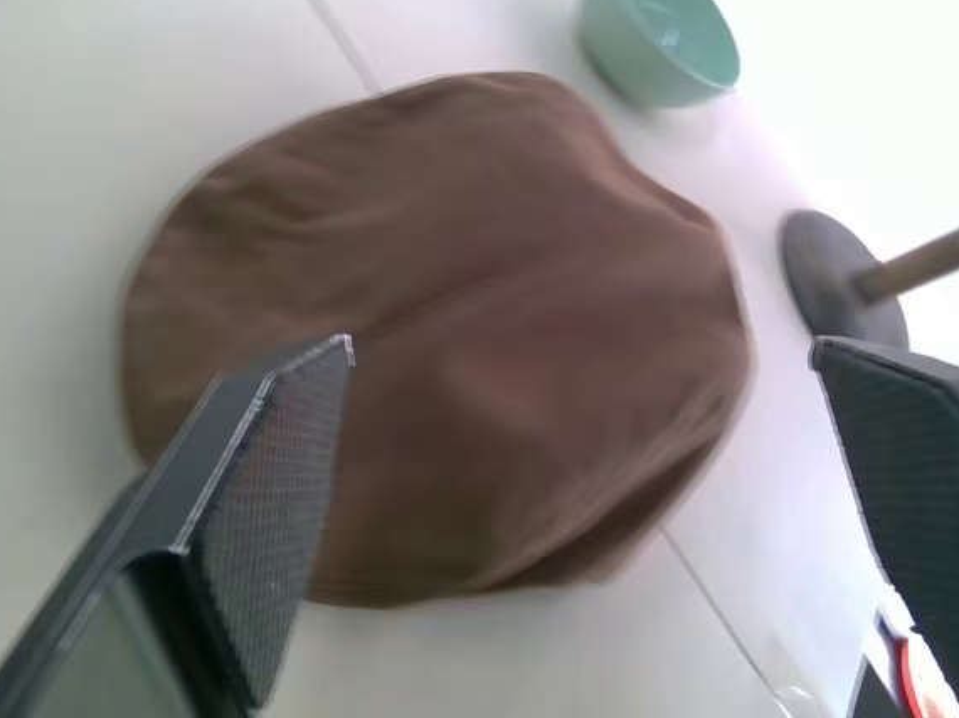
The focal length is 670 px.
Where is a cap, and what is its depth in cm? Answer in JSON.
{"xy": [458, 316], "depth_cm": 21.1}
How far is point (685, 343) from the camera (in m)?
0.254
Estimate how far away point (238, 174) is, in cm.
23.8
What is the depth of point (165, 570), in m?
0.058
